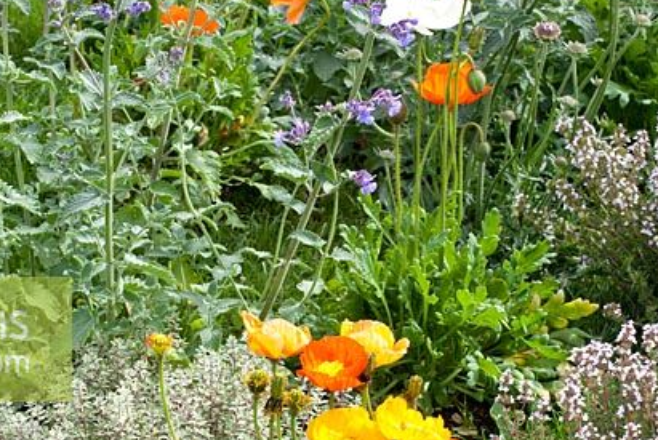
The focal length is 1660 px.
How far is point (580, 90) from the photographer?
414 cm

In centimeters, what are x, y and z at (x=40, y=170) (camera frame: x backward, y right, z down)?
(-306, -53, -9)

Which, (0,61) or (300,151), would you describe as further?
(300,151)

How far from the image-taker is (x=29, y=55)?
4.44 meters

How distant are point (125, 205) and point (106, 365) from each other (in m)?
0.48

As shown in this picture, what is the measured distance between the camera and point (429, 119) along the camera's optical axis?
13.0ft

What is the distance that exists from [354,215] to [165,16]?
2.66 ft

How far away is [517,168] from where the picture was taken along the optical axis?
12.3 ft

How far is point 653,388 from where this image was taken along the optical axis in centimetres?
277

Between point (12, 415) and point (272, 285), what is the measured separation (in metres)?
0.54

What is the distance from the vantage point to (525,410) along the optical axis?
10.8 ft

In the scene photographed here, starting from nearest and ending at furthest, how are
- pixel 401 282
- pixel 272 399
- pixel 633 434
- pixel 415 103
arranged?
pixel 272 399 < pixel 633 434 < pixel 401 282 < pixel 415 103

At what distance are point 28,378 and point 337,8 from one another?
1.56 meters

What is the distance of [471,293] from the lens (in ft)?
10.7

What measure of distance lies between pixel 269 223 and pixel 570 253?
2.30 feet

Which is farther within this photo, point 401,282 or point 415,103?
point 415,103

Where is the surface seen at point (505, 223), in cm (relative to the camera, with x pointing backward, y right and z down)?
(-379, 40, 1)

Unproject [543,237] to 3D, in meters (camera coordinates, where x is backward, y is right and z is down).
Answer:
(-3.73, 0.48, 0.04)

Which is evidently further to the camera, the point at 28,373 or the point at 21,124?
the point at 21,124

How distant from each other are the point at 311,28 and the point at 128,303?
4.63ft

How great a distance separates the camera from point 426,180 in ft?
13.1

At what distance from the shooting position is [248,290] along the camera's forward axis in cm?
326

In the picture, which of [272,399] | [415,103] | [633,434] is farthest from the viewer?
[415,103]
